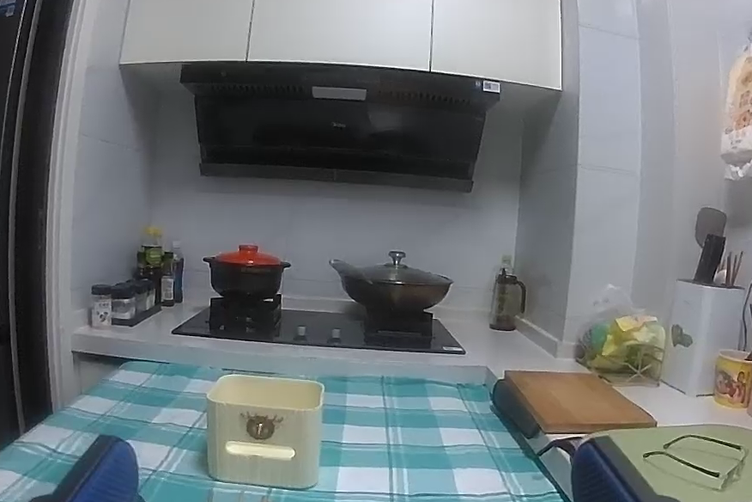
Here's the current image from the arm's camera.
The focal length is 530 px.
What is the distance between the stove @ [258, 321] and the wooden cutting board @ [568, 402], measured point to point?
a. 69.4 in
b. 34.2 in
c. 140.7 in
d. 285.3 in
b
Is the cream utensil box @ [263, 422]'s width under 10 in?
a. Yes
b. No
a
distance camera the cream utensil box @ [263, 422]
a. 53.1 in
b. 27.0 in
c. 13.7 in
b
